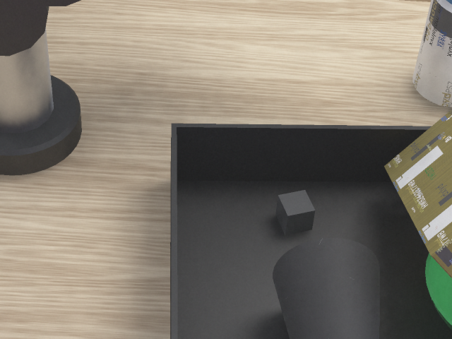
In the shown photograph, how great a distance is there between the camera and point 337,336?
2.497 feet

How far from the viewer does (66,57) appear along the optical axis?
1.106 meters

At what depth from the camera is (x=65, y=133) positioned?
0.973 m

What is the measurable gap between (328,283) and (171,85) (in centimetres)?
37.2

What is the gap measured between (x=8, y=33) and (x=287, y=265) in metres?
0.313

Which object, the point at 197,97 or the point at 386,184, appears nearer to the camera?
the point at 386,184

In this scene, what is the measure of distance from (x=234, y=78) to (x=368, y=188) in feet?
0.692

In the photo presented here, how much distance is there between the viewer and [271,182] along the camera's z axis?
0.982m

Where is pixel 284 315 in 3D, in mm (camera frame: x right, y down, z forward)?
(48, 119, 811)

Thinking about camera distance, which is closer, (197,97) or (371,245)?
(371,245)

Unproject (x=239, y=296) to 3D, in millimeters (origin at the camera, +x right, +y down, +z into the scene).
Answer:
(12, 113, 881)

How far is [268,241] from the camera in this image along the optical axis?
3.042 feet

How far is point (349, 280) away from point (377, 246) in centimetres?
14.5

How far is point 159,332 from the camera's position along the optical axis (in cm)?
85.3

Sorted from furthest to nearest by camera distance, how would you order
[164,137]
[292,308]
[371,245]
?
[164,137] → [371,245] → [292,308]

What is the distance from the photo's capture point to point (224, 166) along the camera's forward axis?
0.966 m

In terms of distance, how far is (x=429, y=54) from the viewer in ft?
3.428

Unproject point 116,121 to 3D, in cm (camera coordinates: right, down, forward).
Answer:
(-11.4, -5.0, 103.7)

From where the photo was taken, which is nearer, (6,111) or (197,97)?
(6,111)

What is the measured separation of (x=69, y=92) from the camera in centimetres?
101.2

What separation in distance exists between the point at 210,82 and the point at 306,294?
365 millimetres

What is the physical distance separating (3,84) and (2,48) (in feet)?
0.190

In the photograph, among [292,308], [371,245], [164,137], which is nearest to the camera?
[292,308]
